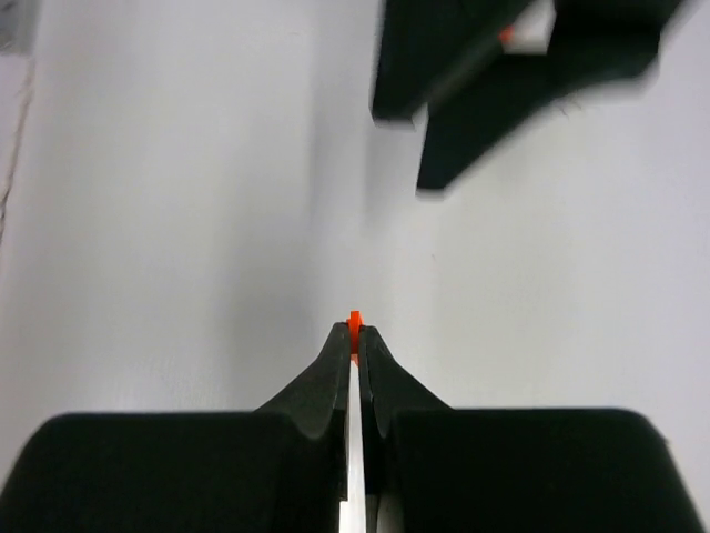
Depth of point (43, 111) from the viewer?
Judging by eye, point (43, 111) is 340 mm from the camera.
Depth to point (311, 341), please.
The depth of point (311, 341) is 335 mm.
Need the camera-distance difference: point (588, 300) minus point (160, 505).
The distance from the camera to point (588, 300) exceeds that to point (160, 505) by 346 mm.
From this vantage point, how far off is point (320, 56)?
In camera coordinates, point (320, 56) has a depth of 384 mm.
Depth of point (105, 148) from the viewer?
Point (105, 148) sits 341 mm from the camera.
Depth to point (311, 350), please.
Point (311, 350) sits 334 mm from the camera.
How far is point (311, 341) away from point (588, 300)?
The distance from point (311, 341) to point (588, 300) is 240 mm.
